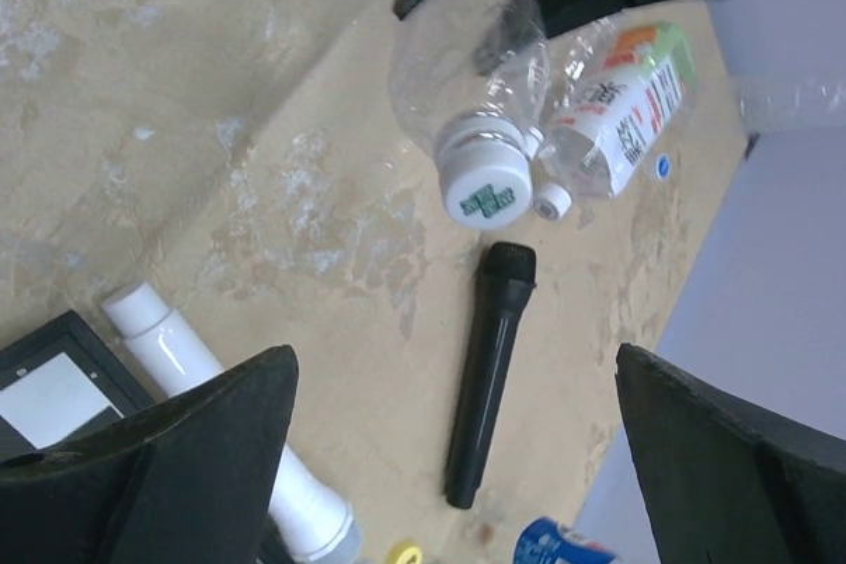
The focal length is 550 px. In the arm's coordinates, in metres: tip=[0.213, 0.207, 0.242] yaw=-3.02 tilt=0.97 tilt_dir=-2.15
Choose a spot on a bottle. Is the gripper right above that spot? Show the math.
Bottle: at (469, 73)
Where the gripper would land: (184, 267)
Error right in the picture ~ 0.045 m
Error up in the picture ~ 0.084 m
Picture right, in the arm's axes = (cos(yaw), sin(yaw)) = (cos(-3.02), sin(-3.02)) = (-0.993, -0.121)
Picture up, in the arm's axes = (-sin(yaw), cos(yaw)) = (0.121, -0.993)
Move = error right * picture right + error up * picture up = 0.045 * (-0.993, -0.121) + 0.084 * (0.121, -0.993) = (-0.035, -0.089) m
Goal = tip + move = (0.213, 0.207) + (-0.035, -0.089) = (0.178, 0.118) m
Length of the move = sqrt((-0.035)**2 + (-0.089)**2) = 0.096 m
Lined up (within 0.02 m)? 0.096 >= 0.02, so no
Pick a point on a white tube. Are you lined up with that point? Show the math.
White tube: at (319, 531)
Where the gripper would land: (184, 267)
Error right in the picture ~ 0.053 m
Error up in the picture ~ -0.174 m
Picture right, in the arm's axes = (cos(yaw), sin(yaw)) = (cos(-3.02), sin(-3.02)) = (-0.993, -0.121)
Picture up, in the arm's axes = (-sin(yaw), cos(yaw)) = (0.121, -0.993)
Move = error right * picture right + error up * picture up = 0.053 * (-0.993, -0.121) + (-0.174) * (0.121, -0.993) = (-0.074, 0.166) m
Goal = tip + move = (0.213, 0.207) + (-0.074, 0.166) = (0.139, 0.373) m
Length of the move = sqrt((-0.074)**2 + 0.166**2) = 0.182 m
Lined up (within 0.02 m)? 0.182 >= 0.02, so no
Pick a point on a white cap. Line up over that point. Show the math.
White cap: at (553, 201)
Where the gripper would land: (184, 267)
Error right in the picture ~ 0.277 m
Error up in the picture ~ 0.033 m
Picture right, in the arm's axes = (cos(yaw), sin(yaw)) = (cos(-3.02), sin(-3.02)) = (-0.993, -0.121)
Picture up, in the arm's axes = (-sin(yaw), cos(yaw)) = (0.121, -0.993)
Move = error right * picture right + error up * picture up = 0.277 * (-0.993, -0.121) + 0.033 * (0.121, -0.993) = (-0.271, -0.066) m
Goal = tip + move = (0.213, 0.207) + (-0.271, -0.066) = (-0.058, 0.141) m
Length of the move = sqrt((-0.271)**2 + (-0.066)**2) = 0.279 m
Already lined up (within 0.02 m)? 0.279 >= 0.02, so no
